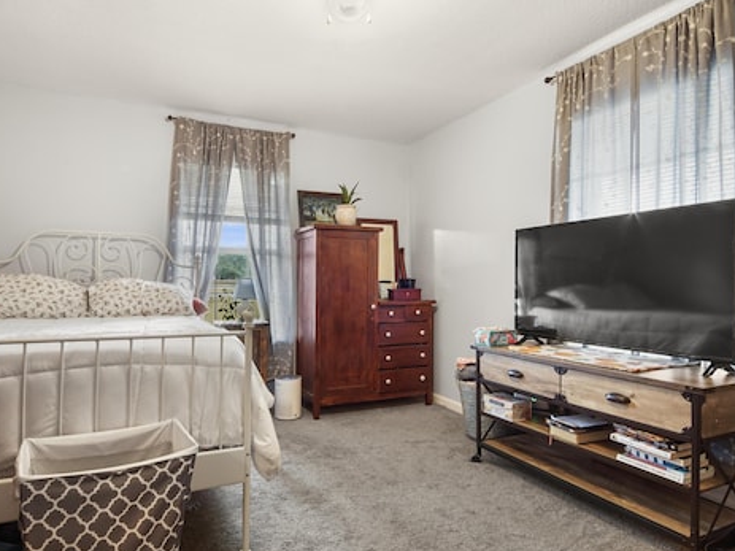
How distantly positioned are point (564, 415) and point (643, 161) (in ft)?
4.67

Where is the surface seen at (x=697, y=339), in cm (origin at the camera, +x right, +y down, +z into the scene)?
(137, 27, 207)

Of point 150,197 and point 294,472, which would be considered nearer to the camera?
point 294,472

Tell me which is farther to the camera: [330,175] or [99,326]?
[330,175]

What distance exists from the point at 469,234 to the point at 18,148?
359 centimetres

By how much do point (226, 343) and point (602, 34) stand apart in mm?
2691

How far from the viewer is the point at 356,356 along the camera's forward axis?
393 centimetres

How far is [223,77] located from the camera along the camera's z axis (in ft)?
10.6

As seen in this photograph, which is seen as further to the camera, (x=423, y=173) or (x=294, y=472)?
(x=423, y=173)

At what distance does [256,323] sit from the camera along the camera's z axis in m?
3.98

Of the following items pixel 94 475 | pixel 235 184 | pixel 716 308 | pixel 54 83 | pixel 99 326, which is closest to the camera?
pixel 94 475

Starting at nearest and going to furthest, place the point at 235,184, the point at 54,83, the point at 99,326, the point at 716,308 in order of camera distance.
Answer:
the point at 716,308 → the point at 99,326 → the point at 54,83 → the point at 235,184

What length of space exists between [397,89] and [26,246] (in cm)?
304

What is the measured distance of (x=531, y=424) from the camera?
2.66 meters

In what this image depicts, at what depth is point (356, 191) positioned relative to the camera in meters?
4.61

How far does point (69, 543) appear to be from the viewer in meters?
1.36

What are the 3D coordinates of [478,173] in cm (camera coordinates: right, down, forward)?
(90, -83, 390)

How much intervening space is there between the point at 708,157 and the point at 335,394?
2.85 m

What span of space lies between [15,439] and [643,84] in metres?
3.27

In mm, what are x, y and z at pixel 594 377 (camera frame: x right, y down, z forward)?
(1033, 465, 2230)

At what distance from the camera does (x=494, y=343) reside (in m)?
2.87

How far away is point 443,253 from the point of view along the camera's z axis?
14.1 feet

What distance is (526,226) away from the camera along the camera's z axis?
11.2 feet
